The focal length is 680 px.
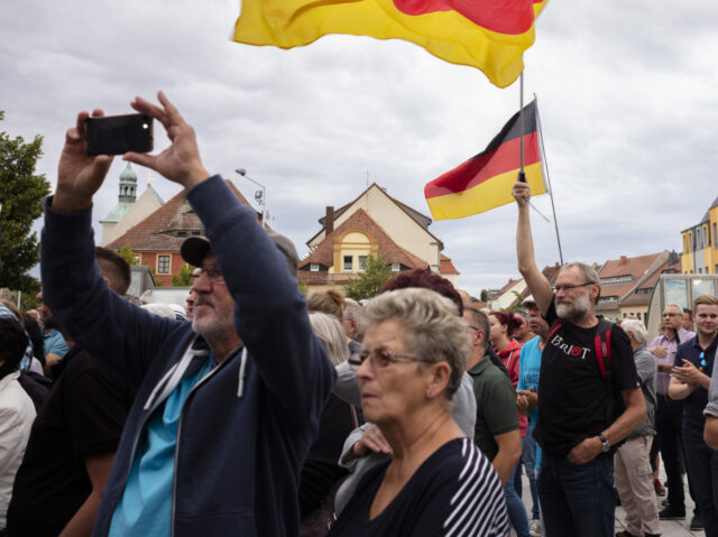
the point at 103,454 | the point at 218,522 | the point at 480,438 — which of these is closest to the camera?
the point at 218,522

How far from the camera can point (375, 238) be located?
195 feet

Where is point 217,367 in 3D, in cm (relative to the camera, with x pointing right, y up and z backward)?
(-42, -30, -204)

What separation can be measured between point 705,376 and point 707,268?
2606 inches

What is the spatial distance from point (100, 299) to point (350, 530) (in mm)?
1111

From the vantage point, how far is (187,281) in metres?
42.9

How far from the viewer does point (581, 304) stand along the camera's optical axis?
4.49 m

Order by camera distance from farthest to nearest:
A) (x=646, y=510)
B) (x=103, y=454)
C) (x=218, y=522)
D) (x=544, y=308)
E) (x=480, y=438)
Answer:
1. (x=646, y=510)
2. (x=544, y=308)
3. (x=480, y=438)
4. (x=103, y=454)
5. (x=218, y=522)

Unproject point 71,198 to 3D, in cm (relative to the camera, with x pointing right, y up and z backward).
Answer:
(-86, 21, -204)

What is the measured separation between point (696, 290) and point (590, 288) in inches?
542

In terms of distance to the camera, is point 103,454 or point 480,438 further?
point 480,438

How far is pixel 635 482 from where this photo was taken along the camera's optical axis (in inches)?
259

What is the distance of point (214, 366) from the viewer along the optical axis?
2234mm

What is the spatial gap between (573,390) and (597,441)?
0.34 meters

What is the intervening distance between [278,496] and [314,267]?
190ft

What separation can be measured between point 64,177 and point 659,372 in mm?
8221

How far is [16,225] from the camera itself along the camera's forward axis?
26.6 meters

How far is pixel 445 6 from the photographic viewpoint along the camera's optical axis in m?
5.14

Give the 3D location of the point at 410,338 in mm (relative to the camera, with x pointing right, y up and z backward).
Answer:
(162, -221, -2168)

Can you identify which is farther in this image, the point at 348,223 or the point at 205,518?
the point at 348,223

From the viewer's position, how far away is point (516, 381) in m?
8.16

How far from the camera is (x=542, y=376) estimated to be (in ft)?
15.1

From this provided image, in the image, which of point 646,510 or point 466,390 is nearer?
point 466,390
